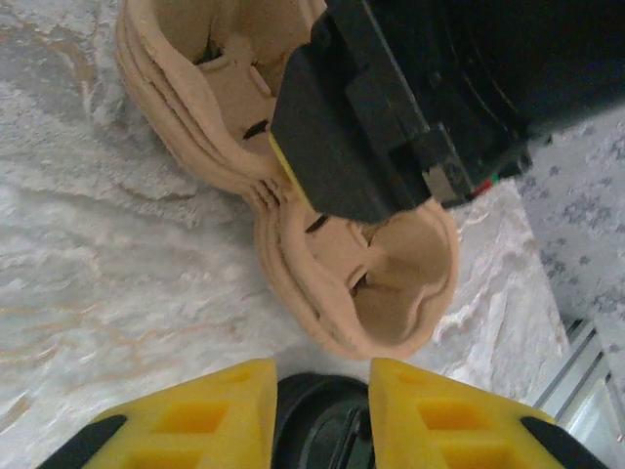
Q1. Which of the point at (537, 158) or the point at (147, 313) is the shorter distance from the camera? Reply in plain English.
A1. the point at (147, 313)

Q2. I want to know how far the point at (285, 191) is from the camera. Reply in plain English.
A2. About 17.1 cm.

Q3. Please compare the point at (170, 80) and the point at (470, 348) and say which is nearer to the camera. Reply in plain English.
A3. Pretty sure it's the point at (170, 80).

